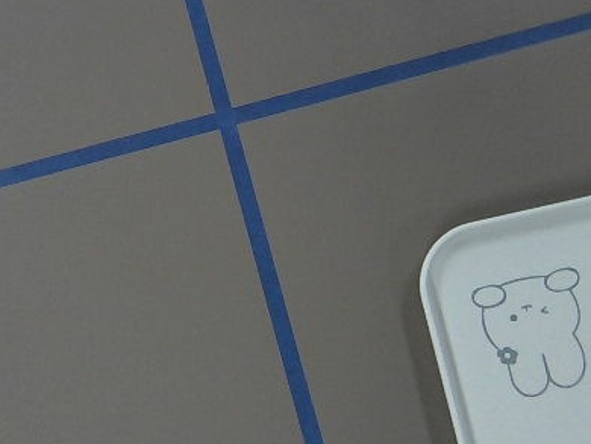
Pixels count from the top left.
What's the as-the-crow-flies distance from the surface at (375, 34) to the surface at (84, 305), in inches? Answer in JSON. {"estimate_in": 9.0}
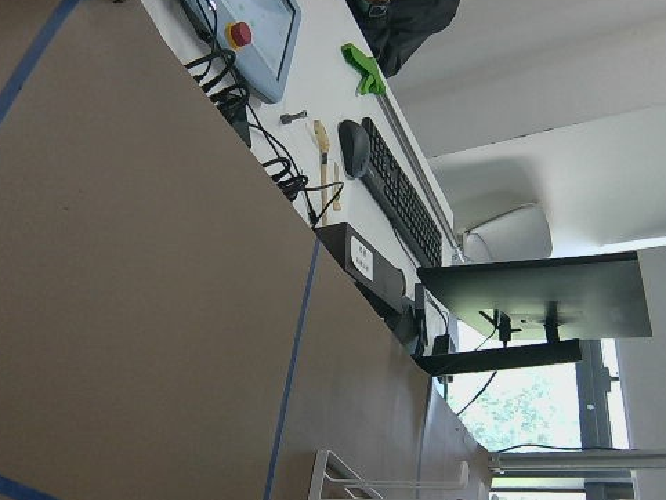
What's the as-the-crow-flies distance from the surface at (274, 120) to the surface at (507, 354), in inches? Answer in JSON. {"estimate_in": 23.3}
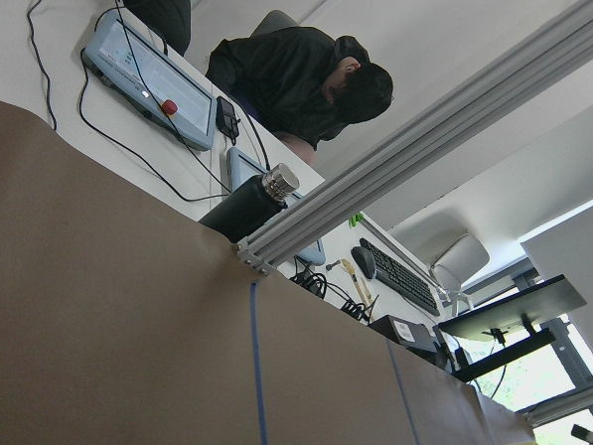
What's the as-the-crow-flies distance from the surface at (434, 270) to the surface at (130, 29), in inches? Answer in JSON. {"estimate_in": 82.8}
